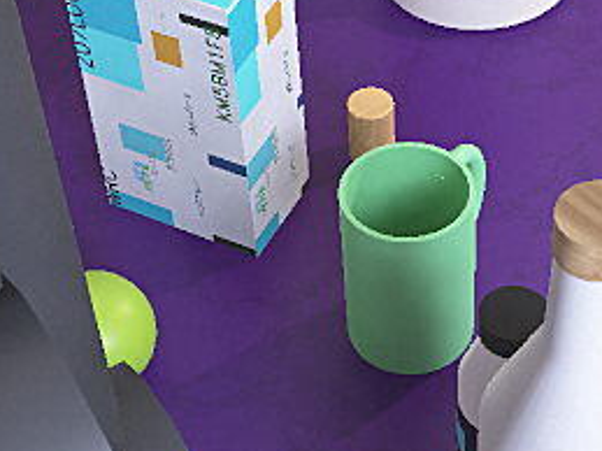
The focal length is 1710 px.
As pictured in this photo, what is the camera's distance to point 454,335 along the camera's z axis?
88.4cm

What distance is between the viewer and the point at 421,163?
868 mm

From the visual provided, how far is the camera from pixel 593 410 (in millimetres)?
601

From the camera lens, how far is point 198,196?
3.088 feet

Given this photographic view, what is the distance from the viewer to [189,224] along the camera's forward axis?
0.965 meters
